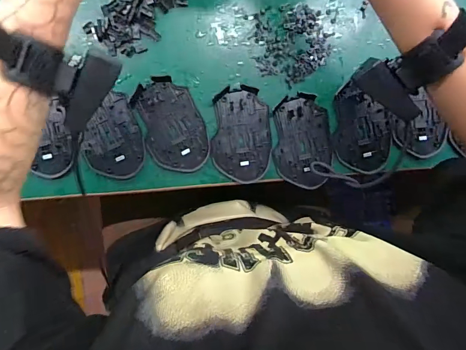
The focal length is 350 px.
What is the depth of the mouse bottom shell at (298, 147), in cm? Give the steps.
Edges: (303, 92), (303, 188)
True size ≈ 12.0 cm
Size in the image = 188 - 92 = 96 px
Depth = focal length · true size / size in the image = 350 · 12.0 / 96 = 43.8 cm
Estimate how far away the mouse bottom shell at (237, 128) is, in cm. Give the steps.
Edges: (244, 84), (240, 183)
True size ≈ 12.1 cm
Size in the image = √((244 - 240)² + (183 - 84)²) = 99 px
Depth = focal length · true size / size in the image = 350 · 12.1 / 99 = 42.8 cm
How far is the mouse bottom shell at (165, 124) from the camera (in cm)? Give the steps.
Edges: (153, 76), (190, 172)
True size ≈ 12.5 cm
Size in the image = √((190 - 153)² + (172 - 76)²) = 103 px
Depth = focal length · true size / size in the image = 350 · 12.5 / 103 = 42.5 cm
